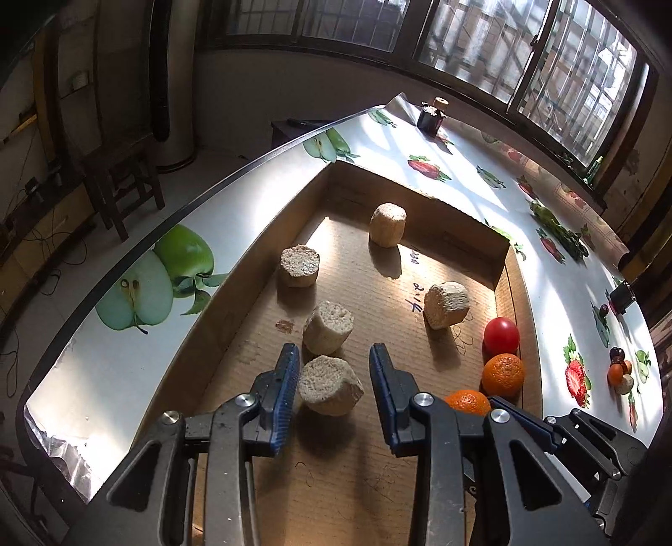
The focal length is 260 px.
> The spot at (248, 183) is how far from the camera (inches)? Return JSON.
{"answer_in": 7.8}
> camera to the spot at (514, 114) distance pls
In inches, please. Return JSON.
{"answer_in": 33.4}
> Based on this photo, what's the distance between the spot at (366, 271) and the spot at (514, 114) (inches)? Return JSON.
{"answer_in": 54.1}
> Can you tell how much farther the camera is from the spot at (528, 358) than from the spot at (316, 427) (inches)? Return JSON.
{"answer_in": 1.0}
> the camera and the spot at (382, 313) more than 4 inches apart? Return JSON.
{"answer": true}
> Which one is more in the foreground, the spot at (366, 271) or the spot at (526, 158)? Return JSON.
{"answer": "spot at (366, 271)"}
